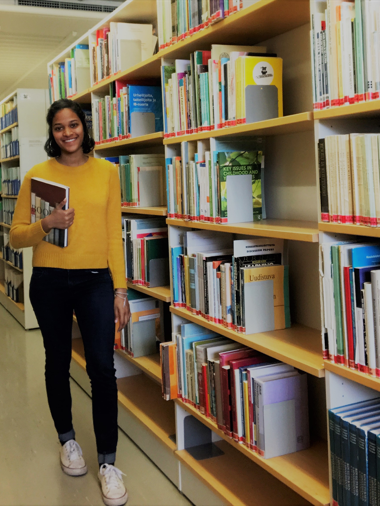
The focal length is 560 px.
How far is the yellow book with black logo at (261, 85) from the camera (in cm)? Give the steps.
Edge pixels: (257, 56), (257, 121)
Physical span ≈ 22.3 cm
Span in pixels = 121 - 56 = 65 px
Distance = focal length * physical span / span in pixels = 560 * 22.3 / 65 = 192.1 cm
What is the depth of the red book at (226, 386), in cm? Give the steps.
Edge pixels: (251, 348), (225, 433)
Physical span ≈ 32.6 cm
Span in pixels = sqrt((251 - 225)^2 + (433 - 348)^2) = 89 px
Distance = focal length * physical span / span in pixels = 560 * 32.6 / 89 = 205.1 cm
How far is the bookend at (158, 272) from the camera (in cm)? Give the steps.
Edge pixels: (158, 258), (158, 286)
Physical span ≈ 14.3 cm
Span in pixels = 286 - 258 = 28 px
Distance = focal length * physical span / span in pixels = 560 * 14.3 / 28 = 286.0 cm
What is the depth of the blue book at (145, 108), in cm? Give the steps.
Edge pixels: (144, 85), (146, 134)
Physical span ≈ 24.8 cm
Span in pixels = sqrt((146 - 144)^2 + (134 - 85)^2) = 49 px
Distance = focal length * physical span / span in pixels = 560 * 24.8 / 49 = 283.4 cm
